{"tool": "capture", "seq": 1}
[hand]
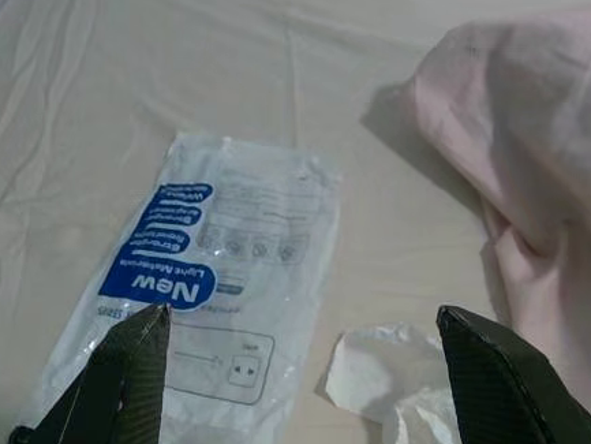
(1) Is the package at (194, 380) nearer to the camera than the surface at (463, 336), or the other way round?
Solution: The surface at (463, 336) is the nearer one.
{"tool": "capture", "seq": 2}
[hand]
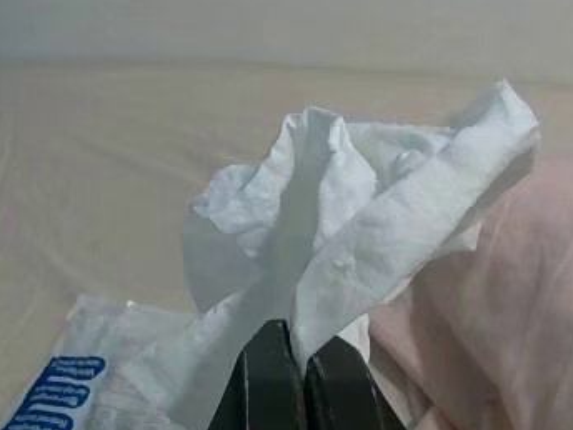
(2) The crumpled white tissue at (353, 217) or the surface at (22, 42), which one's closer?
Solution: Looks like the crumpled white tissue at (353, 217).
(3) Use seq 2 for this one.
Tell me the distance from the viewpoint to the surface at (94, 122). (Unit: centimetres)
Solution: About 80.5 centimetres from the camera.
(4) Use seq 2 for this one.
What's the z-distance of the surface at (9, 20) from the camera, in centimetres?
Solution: Estimated at 86.2 centimetres.
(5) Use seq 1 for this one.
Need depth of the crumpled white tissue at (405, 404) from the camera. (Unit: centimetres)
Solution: Maybe 34.1 centimetres.
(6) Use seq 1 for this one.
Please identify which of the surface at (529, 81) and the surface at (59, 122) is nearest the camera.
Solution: The surface at (529, 81) is closer to the camera.
